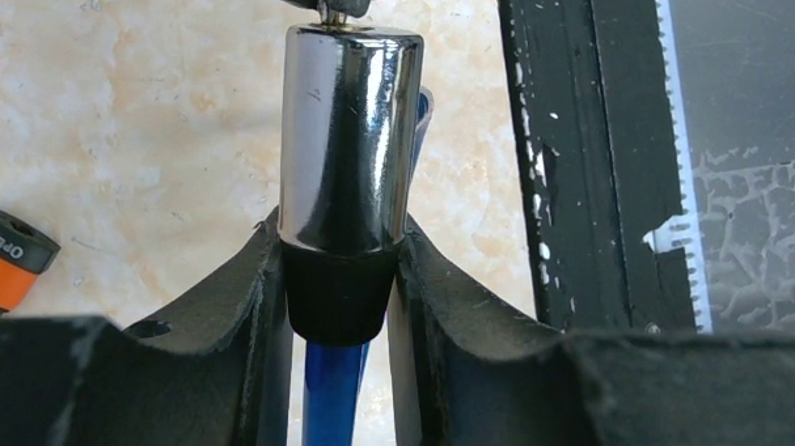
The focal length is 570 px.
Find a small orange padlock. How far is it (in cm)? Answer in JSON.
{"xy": [7, 251], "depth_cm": 30.7}
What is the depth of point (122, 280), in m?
0.341
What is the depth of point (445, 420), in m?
0.062
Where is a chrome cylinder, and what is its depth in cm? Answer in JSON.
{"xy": [354, 64], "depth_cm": 9.1}
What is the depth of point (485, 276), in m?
0.385
